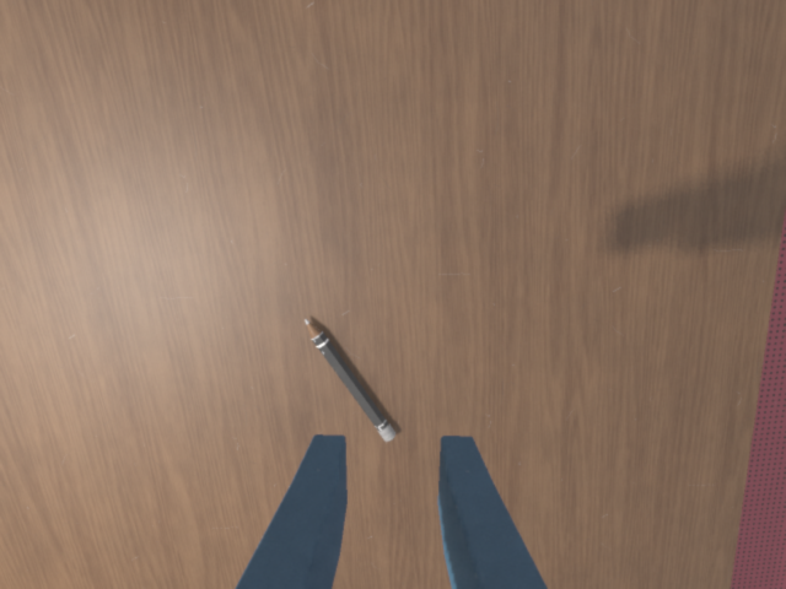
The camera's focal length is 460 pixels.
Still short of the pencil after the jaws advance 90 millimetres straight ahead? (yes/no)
yes
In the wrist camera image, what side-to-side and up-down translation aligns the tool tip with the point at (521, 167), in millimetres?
81 millimetres to the right, 77 millimetres up
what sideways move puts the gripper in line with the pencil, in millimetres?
30 millimetres to the left
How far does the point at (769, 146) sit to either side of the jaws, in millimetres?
241 millimetres to the right
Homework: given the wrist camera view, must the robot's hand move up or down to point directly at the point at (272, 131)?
up
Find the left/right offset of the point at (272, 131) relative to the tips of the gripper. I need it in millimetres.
76 millimetres to the left
